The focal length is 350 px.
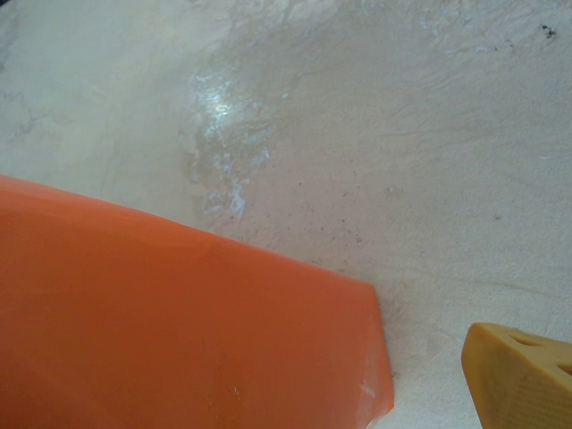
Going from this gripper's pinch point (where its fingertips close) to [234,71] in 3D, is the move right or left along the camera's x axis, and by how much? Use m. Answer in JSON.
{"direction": "left", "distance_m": 0.043}

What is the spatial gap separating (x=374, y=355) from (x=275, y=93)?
0.197 m

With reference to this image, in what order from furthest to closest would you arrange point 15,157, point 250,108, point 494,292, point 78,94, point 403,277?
point 15,157, point 78,94, point 250,108, point 403,277, point 494,292

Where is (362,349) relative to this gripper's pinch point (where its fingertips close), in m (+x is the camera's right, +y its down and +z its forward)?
(0.036, 0.031, 0.072)

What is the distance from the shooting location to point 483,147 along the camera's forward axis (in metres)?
0.196

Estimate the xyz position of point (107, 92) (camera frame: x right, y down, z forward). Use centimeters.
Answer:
(-19.4, -13.2, 38.5)

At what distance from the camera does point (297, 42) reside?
0.895ft

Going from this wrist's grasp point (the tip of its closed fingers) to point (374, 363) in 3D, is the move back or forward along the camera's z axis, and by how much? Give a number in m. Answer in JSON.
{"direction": "forward", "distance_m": 0.084}

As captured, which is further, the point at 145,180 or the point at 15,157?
the point at 15,157

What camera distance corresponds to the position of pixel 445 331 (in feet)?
0.614

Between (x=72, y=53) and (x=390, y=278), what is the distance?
468 millimetres

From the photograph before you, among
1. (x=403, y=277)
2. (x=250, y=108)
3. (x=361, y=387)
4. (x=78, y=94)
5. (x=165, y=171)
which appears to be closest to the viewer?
(x=361, y=387)

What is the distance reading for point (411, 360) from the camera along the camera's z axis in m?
0.192

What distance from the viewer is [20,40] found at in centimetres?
52.2

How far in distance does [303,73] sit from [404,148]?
0.100 meters

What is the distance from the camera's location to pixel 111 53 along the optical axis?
1.300 ft

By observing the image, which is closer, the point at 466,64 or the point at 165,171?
the point at 466,64

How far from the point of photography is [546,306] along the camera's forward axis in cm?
16.9

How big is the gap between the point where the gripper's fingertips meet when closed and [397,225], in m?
0.137

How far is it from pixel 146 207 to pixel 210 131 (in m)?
0.092

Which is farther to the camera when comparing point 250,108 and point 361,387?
point 250,108

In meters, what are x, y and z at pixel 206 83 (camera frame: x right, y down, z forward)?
(-0.068, -0.114, 0.312)

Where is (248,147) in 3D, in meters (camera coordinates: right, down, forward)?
(-0.027, -0.051, 0.275)

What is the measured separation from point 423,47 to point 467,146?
0.073 meters

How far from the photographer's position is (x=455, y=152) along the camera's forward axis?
0.664 ft

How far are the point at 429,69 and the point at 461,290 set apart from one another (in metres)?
0.135

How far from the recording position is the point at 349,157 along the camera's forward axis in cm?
23.3
